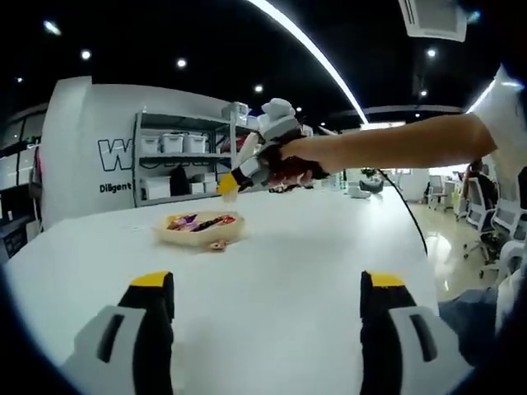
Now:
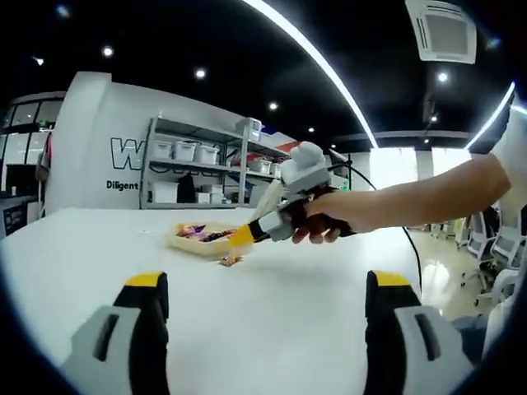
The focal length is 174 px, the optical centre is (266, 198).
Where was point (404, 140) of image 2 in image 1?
[395, 114]
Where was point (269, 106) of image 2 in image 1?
[255, 89]
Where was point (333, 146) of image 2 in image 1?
[323, 124]
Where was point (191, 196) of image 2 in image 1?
[184, 187]
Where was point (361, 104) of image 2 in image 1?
[348, 81]
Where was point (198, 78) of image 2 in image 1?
[180, 68]
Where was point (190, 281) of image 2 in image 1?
[183, 274]
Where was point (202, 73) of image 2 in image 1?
[183, 63]
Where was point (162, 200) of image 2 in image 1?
[156, 196]
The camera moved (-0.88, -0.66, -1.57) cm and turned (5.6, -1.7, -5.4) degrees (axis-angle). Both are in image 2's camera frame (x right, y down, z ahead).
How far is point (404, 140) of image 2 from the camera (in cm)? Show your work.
Match in image 1: (395, 114)
Lens distortion: too large to triangulate
Depth ~ 386.9 cm
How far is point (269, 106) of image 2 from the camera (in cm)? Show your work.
Match in image 1: (255, 89)
Lens distortion: too large to triangulate
Depth ~ 336.1 cm
